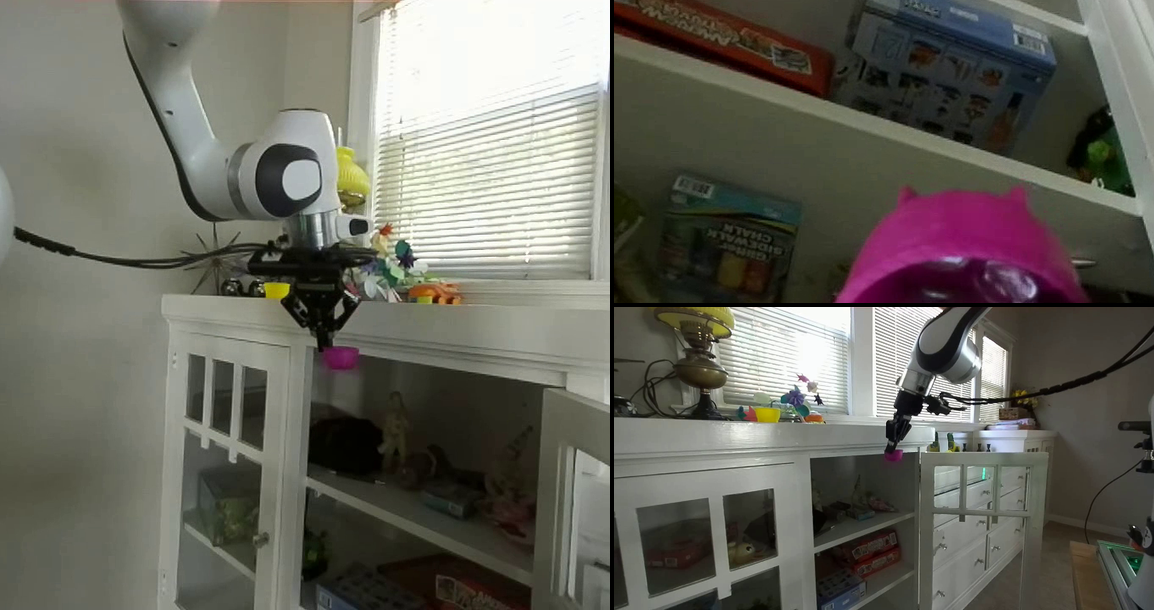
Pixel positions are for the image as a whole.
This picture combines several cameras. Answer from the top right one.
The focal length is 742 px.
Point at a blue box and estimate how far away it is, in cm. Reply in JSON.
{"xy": [946, 65], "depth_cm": 72.6}
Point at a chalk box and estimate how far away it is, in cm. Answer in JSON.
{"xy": [729, 241], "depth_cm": 53.1}
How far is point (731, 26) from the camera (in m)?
0.73
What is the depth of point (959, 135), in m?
0.78
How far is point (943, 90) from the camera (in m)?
0.74
